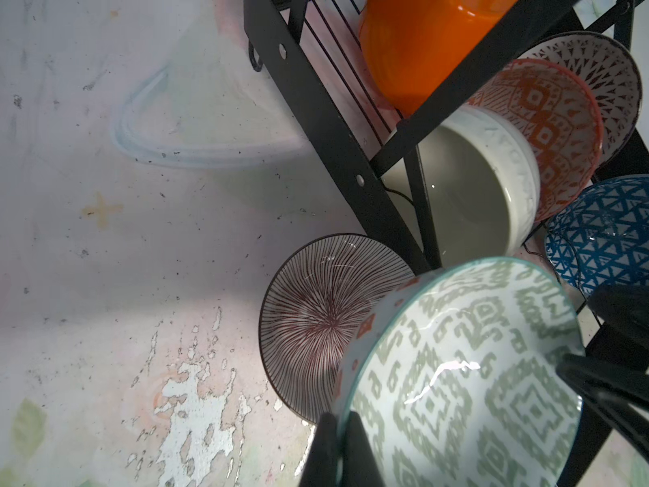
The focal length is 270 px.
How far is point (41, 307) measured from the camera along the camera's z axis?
0.610 ft

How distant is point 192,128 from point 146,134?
0.032 metres

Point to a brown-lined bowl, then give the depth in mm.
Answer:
[321, 321], 212 mm

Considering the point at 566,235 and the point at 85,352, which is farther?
the point at 566,235

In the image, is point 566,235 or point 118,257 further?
point 566,235

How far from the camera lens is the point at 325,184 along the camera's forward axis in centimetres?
24.7

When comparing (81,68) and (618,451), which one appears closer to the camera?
(81,68)

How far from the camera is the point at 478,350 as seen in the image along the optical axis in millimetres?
133

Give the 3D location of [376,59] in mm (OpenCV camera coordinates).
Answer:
(38, -125, 209)

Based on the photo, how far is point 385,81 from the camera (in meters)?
0.211

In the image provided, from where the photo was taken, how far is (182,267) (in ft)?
0.686

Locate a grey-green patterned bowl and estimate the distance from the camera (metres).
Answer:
(464,370), 0.135 metres

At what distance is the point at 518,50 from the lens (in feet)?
0.287

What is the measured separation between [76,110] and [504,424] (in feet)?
1.096

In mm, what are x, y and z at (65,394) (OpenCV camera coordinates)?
(-168, 92, 179)

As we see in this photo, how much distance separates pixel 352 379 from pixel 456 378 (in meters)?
0.085

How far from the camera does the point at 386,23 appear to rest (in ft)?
0.632

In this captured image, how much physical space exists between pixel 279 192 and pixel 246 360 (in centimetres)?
12.8

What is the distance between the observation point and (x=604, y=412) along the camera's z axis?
104 mm
